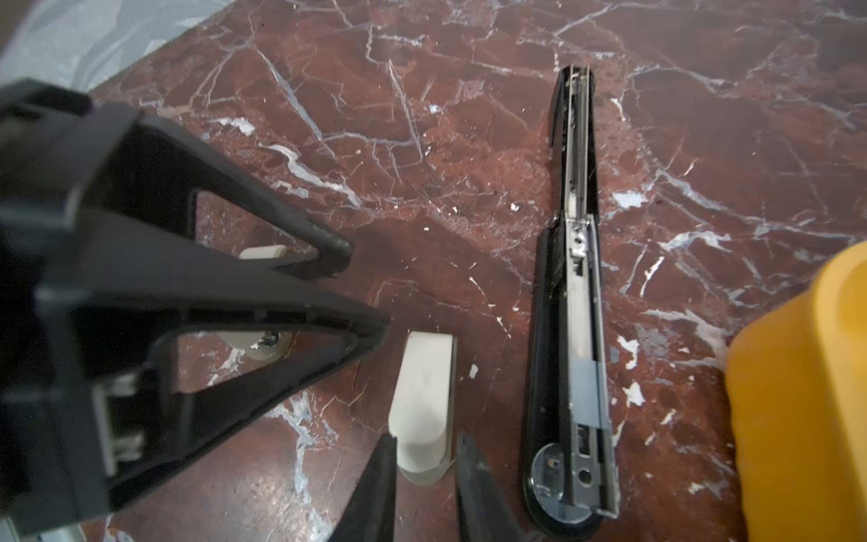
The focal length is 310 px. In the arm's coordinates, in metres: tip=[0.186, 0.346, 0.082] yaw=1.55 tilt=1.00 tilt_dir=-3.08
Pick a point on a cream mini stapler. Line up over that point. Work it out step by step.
Cream mini stapler: at (422, 390)
Where the gripper would land: (426, 450)
Offset right in the picture ≈ -0.001 m
Offset up in the picture ≈ 0.021 m
Picture right, in the arm's axes = (cos(yaw), sin(yaw)) = (cos(1.55), sin(1.55)) = (0.021, 1.000)
Picture up, in the arm's axes = (-sin(yaw), cos(yaw)) = (-1.000, 0.021)
Move = offset right * picture right + offset up * picture up = -0.001 * (0.021, 1.000) + 0.021 * (-1.000, 0.021) = (-0.021, -0.001) m
Target = tip + move = (0.186, 0.346) + (-0.021, -0.001) = (0.165, 0.345) m
Distance to move = sqrt((-0.021)^2 + (-0.001)^2) = 0.021 m
Already lined up (within 0.02 m)? 0.021 >= 0.02, so no
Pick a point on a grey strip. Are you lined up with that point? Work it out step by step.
Grey strip: at (586, 390)
Where the gripper would land: (426, 450)
Offset right in the picture ≈ 0.069 m
Offset up in the picture ≈ 0.021 m
Picture right, in the arm's axes = (cos(yaw), sin(yaw)) = (cos(1.55), sin(1.55)) = (0.021, 1.000)
Picture up, in the arm's axes = (-sin(yaw), cos(yaw)) = (-1.000, 0.021)
Move = offset right * picture right + offset up * picture up = 0.069 * (0.021, 1.000) + 0.021 * (-1.000, 0.021) = (-0.020, 0.069) m
Target = tip + move = (0.186, 0.346) + (-0.020, 0.069) = (0.166, 0.415) m
Distance to move = sqrt((-0.020)^2 + 0.069^2) = 0.072 m
Lined up (within 0.02 m)? 0.072 >= 0.02, so no
